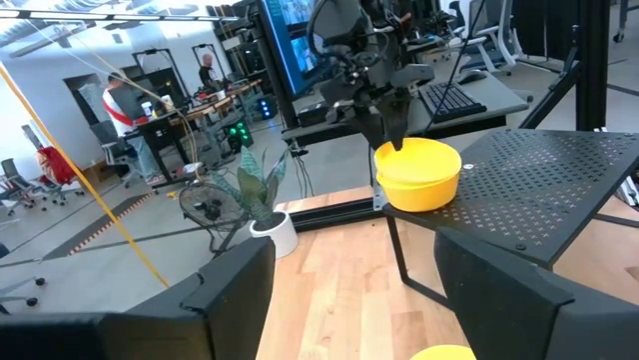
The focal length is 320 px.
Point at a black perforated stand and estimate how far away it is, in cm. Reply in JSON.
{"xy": [542, 176], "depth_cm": 43.4}
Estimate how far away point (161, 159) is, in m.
4.275
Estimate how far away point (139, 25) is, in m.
4.828
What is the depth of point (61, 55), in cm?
456.1
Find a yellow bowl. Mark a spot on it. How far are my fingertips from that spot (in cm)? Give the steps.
Where the fingertips would meet: pixel (352, 239), depth ~ 11.0 cm
Yellow bowl: pixel (426, 161), depth ~ 46.1 cm
Forward = object depth - fingertip depth = 46.1 - 11.0 = 35.1 cm
Right of the fingertips ~ 13.9 cm
Down from the fingertips ~ -5.0 cm
Distance = sqrt(forward**2 + right**2 + down**2) = sqrt(35.1**2 + 13.9**2 + (-5.0)**2) = 38.1 cm
